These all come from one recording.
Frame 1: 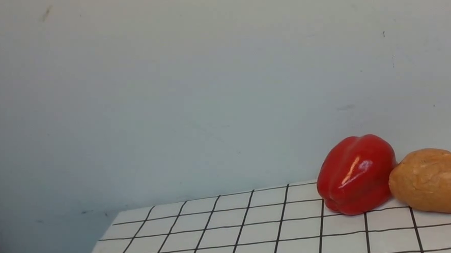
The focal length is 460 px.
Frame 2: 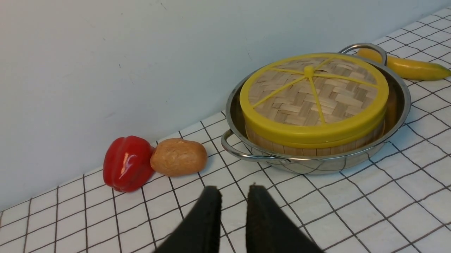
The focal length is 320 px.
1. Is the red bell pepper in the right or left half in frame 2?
Left
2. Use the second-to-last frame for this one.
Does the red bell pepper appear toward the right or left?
Right
